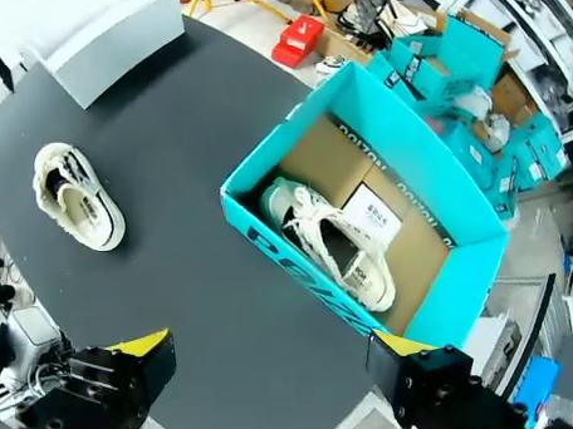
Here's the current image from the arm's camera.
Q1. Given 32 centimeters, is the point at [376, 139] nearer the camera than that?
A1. nope

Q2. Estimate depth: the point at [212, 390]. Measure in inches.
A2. approximately 14.0 inches

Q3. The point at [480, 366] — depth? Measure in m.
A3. approximately 0.940 meters

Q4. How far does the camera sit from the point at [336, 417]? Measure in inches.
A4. approximately 15.1 inches

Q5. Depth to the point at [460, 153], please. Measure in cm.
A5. approximately 126.6 centimeters

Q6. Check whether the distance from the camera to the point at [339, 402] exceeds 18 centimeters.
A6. yep

